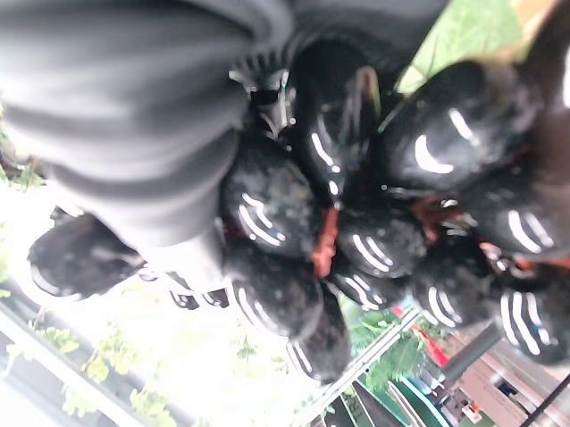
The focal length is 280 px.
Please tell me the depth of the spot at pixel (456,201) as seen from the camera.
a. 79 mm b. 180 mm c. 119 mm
a
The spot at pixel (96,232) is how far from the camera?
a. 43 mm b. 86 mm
b
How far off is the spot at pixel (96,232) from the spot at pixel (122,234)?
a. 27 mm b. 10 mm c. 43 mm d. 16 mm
a
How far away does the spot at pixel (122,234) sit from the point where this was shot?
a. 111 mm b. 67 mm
b
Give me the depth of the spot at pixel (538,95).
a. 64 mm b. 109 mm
a
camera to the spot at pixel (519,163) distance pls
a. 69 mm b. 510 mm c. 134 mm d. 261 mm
a
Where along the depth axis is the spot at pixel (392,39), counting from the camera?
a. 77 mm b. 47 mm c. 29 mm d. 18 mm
a
